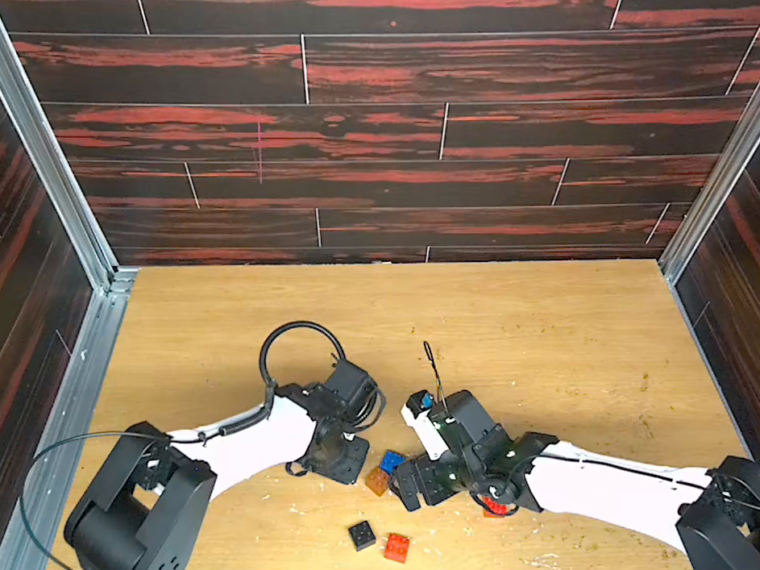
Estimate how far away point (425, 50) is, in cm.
88.2
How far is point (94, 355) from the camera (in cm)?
112.5
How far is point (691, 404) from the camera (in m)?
1.032
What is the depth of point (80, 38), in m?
0.876
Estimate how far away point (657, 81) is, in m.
0.930
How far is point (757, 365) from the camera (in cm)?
99.1
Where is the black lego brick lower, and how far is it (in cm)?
(360, 534), 87.1 cm
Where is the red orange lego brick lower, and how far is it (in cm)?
(396, 548), 85.7 cm
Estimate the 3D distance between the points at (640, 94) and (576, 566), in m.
0.738
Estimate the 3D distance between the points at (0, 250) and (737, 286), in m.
1.230
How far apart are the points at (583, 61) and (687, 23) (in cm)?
14.6
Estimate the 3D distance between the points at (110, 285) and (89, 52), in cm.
48.4
